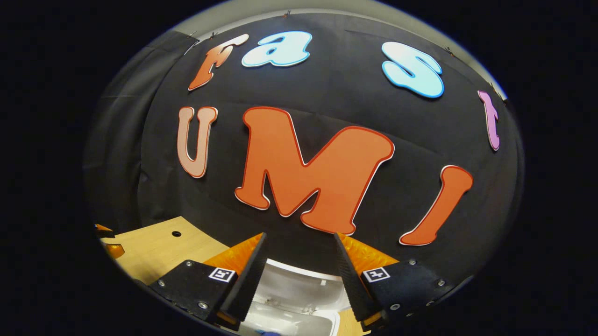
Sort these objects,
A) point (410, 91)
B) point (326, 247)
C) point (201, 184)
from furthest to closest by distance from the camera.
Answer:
1. point (201, 184)
2. point (326, 247)
3. point (410, 91)

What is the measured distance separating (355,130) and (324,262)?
0.440 m

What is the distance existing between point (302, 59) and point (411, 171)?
15.01 inches

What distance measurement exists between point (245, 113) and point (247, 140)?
7.9cm

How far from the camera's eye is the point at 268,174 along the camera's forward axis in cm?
33.9

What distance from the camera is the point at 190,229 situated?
0.601 m

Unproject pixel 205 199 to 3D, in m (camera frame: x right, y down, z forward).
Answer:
(-0.363, 0.118, 0.481)

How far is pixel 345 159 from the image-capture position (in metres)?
0.279

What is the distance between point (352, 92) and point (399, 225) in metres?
0.368

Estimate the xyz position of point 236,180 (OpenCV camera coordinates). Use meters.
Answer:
(-0.179, 0.029, 0.391)

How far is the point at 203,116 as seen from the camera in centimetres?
37.9

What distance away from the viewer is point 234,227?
1.530 feet

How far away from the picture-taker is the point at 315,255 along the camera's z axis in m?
0.388

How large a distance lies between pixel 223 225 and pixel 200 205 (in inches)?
5.71

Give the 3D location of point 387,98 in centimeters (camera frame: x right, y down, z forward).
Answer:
(18.0, -17.1, 23.1)

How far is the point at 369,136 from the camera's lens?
256 mm

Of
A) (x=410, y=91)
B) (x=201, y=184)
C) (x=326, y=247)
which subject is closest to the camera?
(x=410, y=91)

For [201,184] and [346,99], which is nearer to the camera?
[346,99]

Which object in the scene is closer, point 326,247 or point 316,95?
point 316,95

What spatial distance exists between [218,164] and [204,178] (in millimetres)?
112

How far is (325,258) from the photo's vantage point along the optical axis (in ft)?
1.252

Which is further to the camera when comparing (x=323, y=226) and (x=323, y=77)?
(x=323, y=226)

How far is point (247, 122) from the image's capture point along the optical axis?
0.329m
